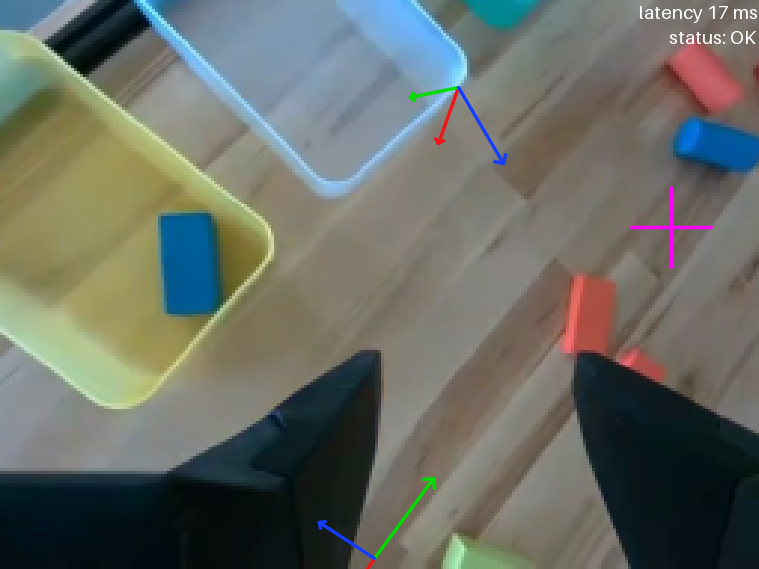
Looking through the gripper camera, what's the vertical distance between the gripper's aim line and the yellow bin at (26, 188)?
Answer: 7 millimetres up
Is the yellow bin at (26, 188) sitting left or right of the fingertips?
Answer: Left
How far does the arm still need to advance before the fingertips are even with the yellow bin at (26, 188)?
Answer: 221 millimetres
